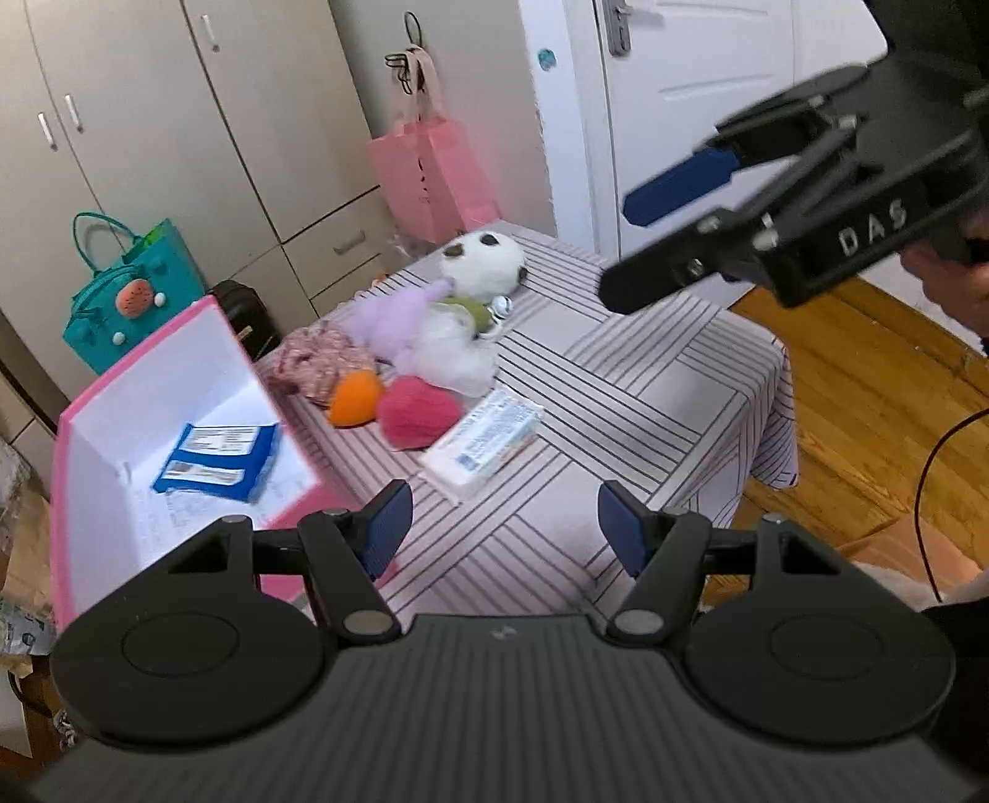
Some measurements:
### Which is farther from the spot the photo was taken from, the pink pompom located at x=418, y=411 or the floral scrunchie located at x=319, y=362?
floral scrunchie

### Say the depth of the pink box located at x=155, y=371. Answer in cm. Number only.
35

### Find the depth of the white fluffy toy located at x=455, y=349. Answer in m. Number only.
0.33

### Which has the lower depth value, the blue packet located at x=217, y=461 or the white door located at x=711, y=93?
blue packet

